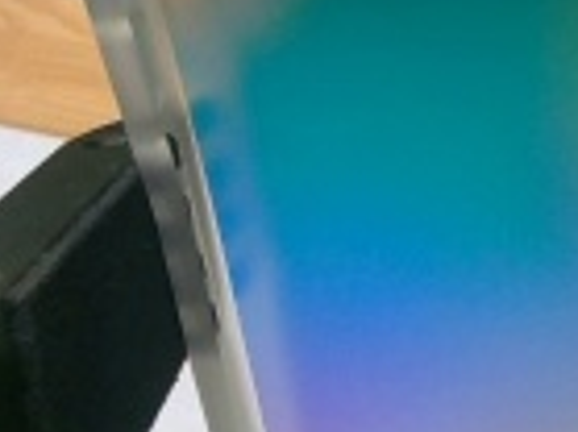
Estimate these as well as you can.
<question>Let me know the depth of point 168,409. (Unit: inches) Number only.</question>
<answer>13.1</answer>
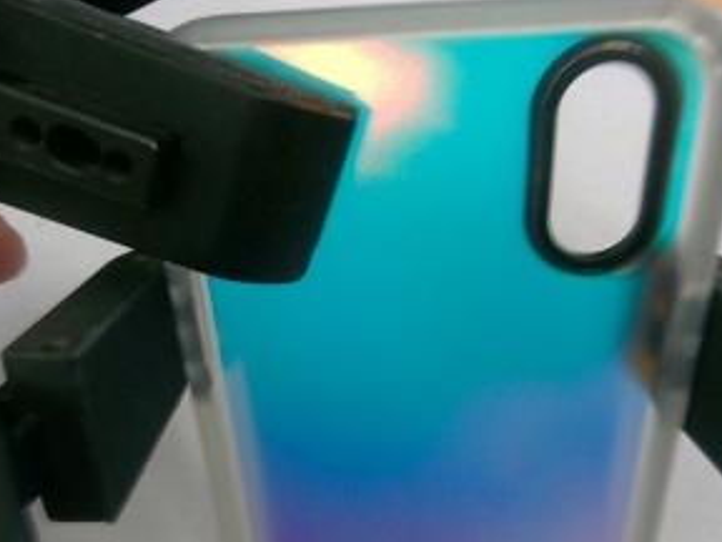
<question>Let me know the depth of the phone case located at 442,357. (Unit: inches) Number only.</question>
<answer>3.4</answer>
